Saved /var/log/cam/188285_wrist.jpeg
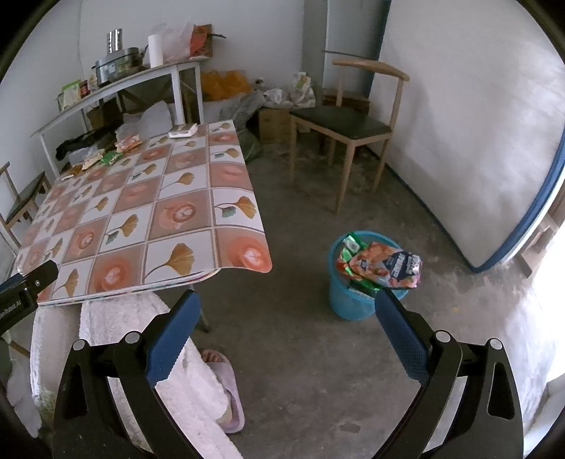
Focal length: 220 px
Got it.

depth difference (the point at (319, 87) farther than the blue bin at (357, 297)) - 97 cm
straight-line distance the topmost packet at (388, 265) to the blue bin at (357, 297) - 13 cm
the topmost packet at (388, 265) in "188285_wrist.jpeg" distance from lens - 53 cm
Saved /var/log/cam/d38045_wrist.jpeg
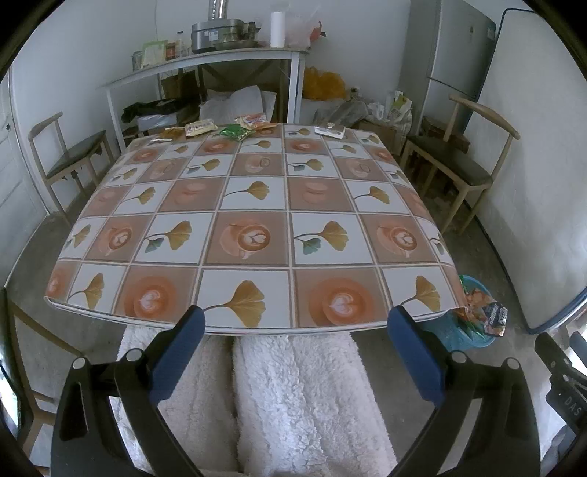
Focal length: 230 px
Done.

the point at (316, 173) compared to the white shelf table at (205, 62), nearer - the point at (316, 173)
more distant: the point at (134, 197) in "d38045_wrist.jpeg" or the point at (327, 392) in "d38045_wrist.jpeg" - the point at (134, 197) in "d38045_wrist.jpeg"
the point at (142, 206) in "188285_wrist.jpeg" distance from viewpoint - 31 cm
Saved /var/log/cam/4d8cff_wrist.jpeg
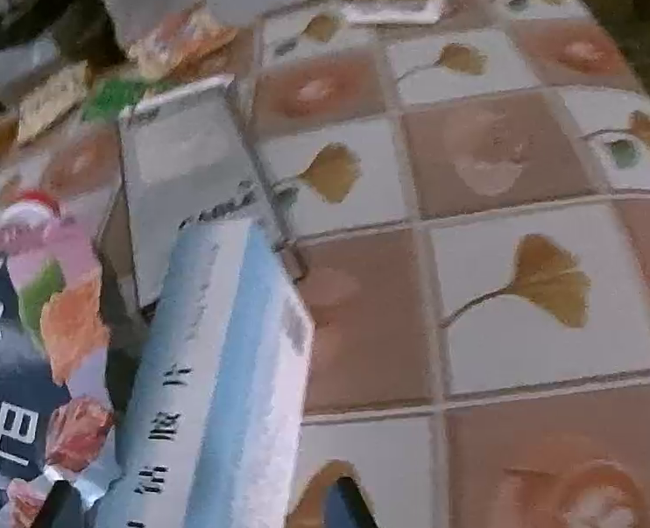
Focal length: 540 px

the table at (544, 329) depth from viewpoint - 21 cm
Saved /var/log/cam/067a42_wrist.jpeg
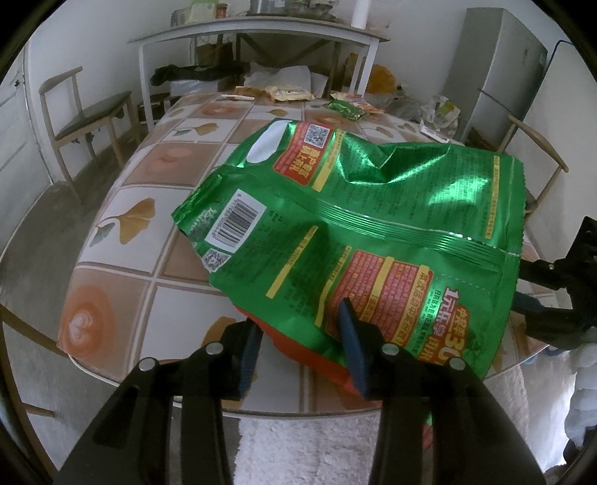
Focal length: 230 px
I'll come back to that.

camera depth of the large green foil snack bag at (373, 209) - 15 cm
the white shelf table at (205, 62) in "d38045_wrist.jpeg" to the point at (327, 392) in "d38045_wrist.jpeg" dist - 119 cm
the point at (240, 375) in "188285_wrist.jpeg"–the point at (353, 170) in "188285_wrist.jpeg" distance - 126 cm
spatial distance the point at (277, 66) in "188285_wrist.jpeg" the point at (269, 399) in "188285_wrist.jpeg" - 245 cm
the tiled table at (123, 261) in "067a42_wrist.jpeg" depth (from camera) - 13 cm
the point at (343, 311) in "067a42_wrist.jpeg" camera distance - 10 cm
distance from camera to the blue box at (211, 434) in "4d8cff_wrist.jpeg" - 14 cm
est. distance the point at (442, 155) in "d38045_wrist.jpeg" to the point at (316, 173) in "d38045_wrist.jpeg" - 75 cm
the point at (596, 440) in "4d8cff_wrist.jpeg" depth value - 17 cm
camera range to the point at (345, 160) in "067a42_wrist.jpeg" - 16 cm
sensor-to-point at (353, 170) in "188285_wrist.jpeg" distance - 131 cm
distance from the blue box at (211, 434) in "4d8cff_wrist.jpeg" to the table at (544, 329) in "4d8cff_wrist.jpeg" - 14 cm
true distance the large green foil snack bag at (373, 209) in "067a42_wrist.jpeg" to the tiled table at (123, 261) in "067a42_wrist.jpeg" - 18 cm
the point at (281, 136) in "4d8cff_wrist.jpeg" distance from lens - 34 cm
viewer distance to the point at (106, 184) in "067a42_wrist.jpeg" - 84 cm
